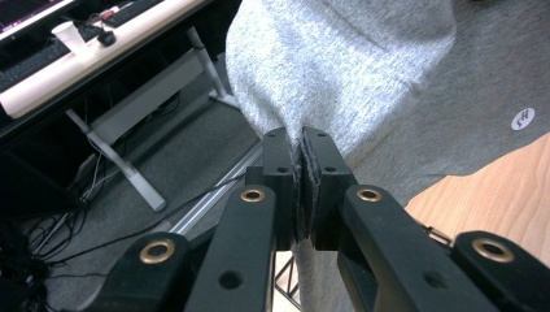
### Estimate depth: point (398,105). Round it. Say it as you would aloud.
Thirteen centimetres

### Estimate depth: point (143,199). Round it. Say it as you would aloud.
One hundred fifty-two centimetres

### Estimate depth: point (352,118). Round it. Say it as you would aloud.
Twelve centimetres

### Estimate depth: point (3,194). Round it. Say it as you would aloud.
One hundred twenty-nine centimetres

